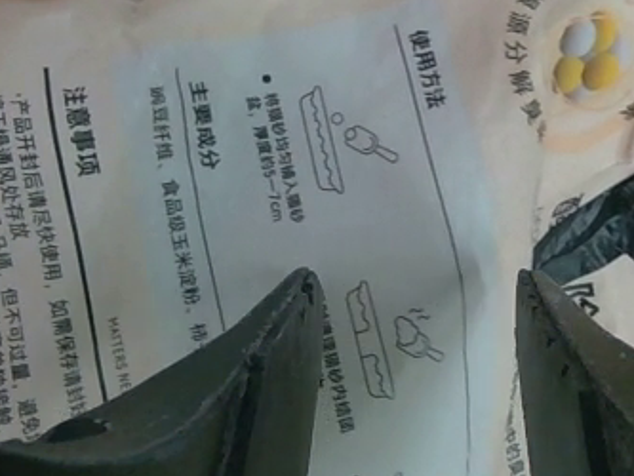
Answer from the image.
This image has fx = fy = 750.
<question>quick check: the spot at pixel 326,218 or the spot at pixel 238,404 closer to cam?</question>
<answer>The spot at pixel 238,404, it seems.</answer>
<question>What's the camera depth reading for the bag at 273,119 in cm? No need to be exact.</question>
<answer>16 centimetres, roughly.</answer>
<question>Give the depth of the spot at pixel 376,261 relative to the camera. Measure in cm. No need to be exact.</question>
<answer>It's roughly 15 centimetres from the lens.</answer>
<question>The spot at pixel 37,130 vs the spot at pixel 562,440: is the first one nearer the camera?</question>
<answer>no</answer>
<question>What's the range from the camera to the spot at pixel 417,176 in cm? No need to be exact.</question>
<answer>About 15 centimetres from the camera.</answer>
